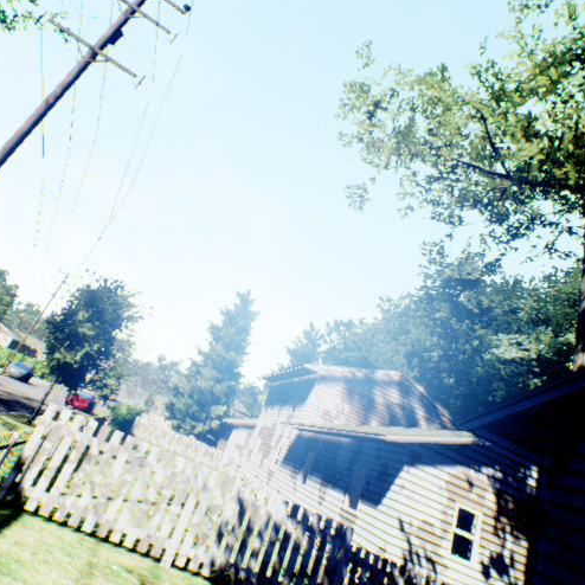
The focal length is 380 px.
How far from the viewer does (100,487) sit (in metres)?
11.4

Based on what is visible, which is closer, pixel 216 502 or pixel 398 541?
pixel 216 502

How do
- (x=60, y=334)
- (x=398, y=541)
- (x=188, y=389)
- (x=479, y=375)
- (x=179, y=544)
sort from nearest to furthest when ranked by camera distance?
1. (x=179, y=544)
2. (x=398, y=541)
3. (x=60, y=334)
4. (x=479, y=375)
5. (x=188, y=389)

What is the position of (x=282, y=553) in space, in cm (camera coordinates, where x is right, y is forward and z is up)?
(-26, 853, -575)

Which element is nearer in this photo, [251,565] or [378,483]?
[251,565]

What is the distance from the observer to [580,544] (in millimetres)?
5272

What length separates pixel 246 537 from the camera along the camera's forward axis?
838 centimetres

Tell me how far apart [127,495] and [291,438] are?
1209cm

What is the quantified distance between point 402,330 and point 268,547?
3687 centimetres

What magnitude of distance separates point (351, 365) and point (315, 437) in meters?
21.0

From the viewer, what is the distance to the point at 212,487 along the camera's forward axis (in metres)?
8.41

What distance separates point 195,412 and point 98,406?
15869 millimetres

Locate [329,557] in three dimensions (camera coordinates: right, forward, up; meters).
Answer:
(0.81, 8.86, -6.00)

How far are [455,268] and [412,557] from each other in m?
35.5

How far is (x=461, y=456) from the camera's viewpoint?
13450 millimetres

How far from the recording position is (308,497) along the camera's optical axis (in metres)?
17.5

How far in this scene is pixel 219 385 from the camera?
1866 inches

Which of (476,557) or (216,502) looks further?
(476,557)

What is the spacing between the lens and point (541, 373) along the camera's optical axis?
33758 mm

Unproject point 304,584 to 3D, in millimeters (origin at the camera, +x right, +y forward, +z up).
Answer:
(298, 10819, -8105)

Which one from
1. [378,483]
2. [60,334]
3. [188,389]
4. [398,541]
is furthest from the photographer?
[188,389]

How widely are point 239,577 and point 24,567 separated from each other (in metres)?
5.24

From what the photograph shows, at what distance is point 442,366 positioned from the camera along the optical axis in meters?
36.5
